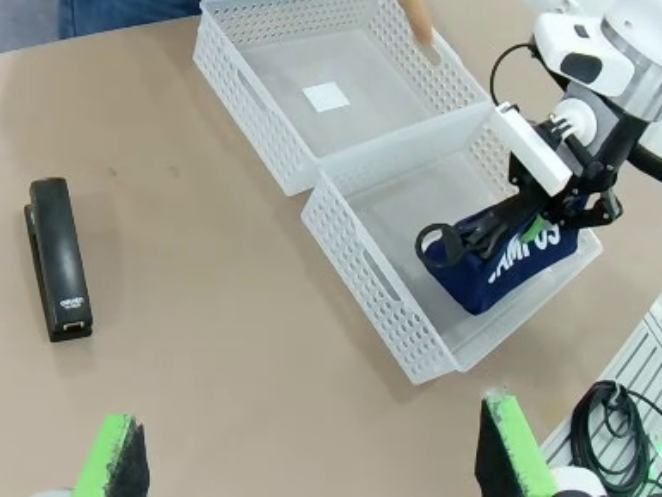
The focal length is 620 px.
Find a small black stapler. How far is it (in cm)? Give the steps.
Location: (50, 222)
Endpoints: (41, 179), (72, 338)
Size in the image = √((72 - 41)² + (338 - 179)²) = 162 px
True size ≈ 11.9 cm
Distance = focal length · true size / size in the image = 620 · 11.9 / 162 = 45.5 cm
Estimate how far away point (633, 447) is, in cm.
81.1
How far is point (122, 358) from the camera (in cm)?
45.1
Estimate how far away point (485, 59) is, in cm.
88.5
